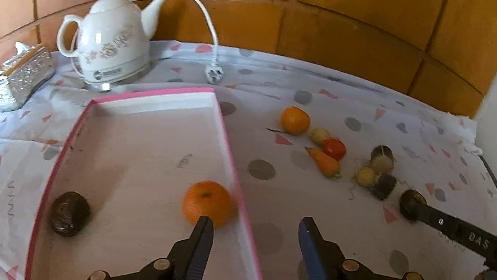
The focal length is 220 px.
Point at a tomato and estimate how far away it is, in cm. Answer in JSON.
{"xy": [333, 148], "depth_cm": 26.6}
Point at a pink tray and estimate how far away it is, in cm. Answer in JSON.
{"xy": [133, 153], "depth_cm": 22.6}
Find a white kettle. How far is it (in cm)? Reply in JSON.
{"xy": [113, 48], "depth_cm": 28.1}
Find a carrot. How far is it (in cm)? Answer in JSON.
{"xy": [328, 166], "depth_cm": 24.9}
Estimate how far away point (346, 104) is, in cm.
36.4
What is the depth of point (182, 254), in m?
0.084
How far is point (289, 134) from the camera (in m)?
0.299
